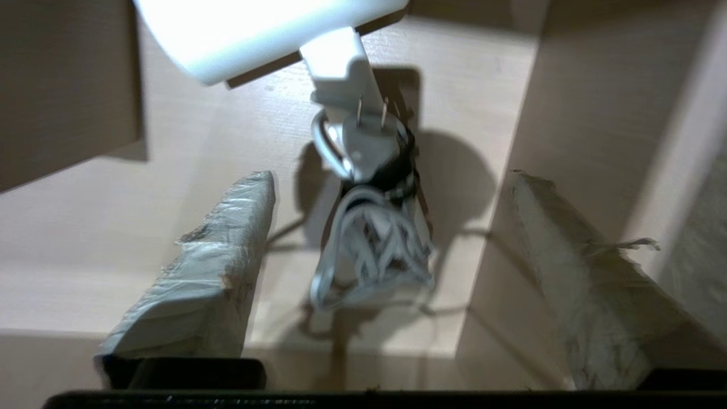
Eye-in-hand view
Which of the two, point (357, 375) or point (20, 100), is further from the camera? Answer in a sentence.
The farther one is point (357, 375).
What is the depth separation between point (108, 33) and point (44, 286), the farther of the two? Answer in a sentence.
My estimate is 5cm.
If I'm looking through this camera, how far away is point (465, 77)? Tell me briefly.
Roughly 22cm.
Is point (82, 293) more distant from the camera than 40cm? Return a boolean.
False
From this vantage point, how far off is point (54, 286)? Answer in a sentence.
I'd say 24cm.
